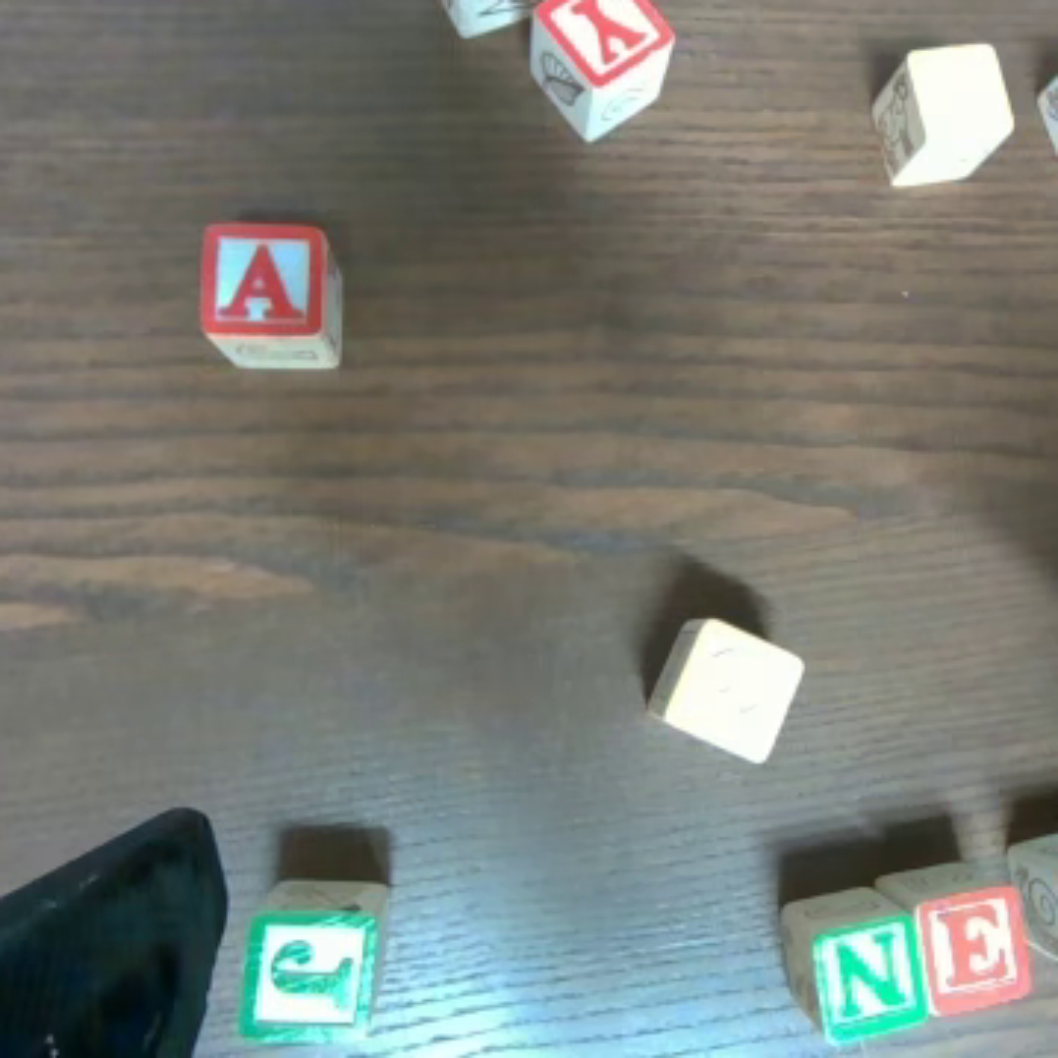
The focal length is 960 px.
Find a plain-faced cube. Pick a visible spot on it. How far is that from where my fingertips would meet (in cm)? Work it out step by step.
Where the fingertips would meet: at (664, 867), depth ≈ 9.5 cm
Plain-faced cube: at (941, 110), depth ≈ 28.7 cm
Forward = object depth − fingertip depth = 28.7 − 9.5 = 19.2 cm
Right of the fingertips ≈ 8.1 cm
Down from the fingertips ≈ -16.0 cm
Straight-line distance = √(forward² + right² + down²) = √(19.2² + 8.1² + (-16.0)²) = 26.3 cm
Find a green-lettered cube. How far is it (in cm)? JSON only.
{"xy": [850, 935], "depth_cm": 25.3}
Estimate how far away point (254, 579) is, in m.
0.265
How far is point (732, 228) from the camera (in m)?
0.303
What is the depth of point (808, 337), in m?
0.303
